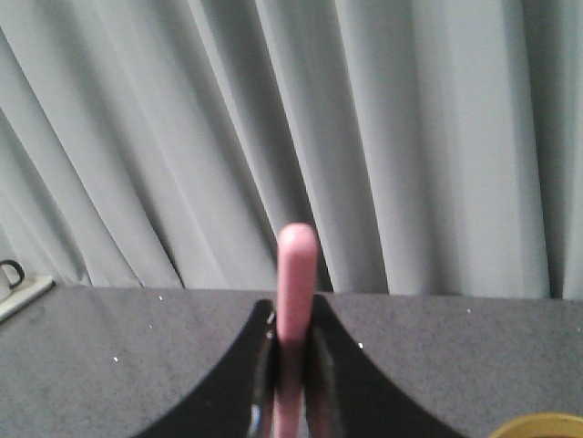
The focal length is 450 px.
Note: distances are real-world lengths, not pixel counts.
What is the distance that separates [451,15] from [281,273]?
1.432ft

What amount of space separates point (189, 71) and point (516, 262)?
46.1 centimetres

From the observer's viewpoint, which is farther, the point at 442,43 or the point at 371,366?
the point at 442,43

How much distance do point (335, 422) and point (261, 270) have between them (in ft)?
2.051

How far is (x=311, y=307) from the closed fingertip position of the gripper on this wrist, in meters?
0.024

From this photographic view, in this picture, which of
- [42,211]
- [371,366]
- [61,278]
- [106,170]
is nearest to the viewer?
[371,366]

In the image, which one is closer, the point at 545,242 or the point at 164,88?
the point at 545,242

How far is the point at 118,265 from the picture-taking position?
81.4 centimetres

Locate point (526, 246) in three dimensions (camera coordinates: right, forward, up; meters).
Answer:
(0.264, 0.502, -0.042)

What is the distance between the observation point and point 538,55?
1.454 feet

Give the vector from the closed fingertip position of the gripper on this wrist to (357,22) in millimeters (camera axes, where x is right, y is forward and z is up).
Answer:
(68, 348, 223)

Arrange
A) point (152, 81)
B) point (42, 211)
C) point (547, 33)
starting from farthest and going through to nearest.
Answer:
point (42, 211) > point (152, 81) > point (547, 33)

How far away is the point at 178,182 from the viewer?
648mm

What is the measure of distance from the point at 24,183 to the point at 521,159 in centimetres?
79.0

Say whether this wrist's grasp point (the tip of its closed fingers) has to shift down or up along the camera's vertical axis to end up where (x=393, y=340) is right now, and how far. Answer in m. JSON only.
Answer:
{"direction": "down", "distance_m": 0.122}

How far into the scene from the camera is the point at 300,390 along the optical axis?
10.6 centimetres

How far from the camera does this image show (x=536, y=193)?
1.586 ft

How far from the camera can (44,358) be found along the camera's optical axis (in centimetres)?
70.3

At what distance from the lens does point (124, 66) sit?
0.589 meters

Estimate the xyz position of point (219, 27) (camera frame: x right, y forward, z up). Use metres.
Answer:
(-0.080, 0.529, 0.211)

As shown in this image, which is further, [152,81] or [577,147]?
[152,81]

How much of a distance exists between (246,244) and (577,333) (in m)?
0.419

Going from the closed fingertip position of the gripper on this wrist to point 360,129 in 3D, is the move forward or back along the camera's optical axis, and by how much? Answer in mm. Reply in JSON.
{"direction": "forward", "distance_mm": 396}

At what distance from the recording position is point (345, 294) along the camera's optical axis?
63.3cm

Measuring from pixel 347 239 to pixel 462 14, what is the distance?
0.306 meters

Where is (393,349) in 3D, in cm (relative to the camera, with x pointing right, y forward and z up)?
(11.9, 51.2, -15.9)

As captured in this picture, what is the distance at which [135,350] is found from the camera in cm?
65.4
